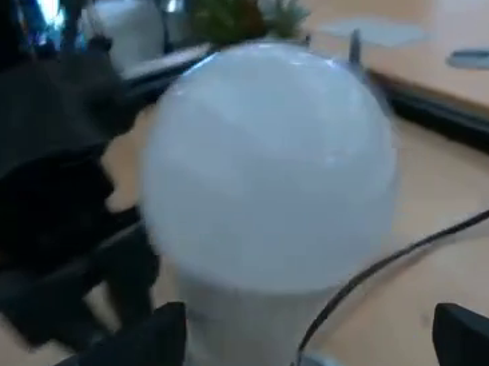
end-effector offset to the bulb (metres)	left 0.010; up 0.038; back 0.007
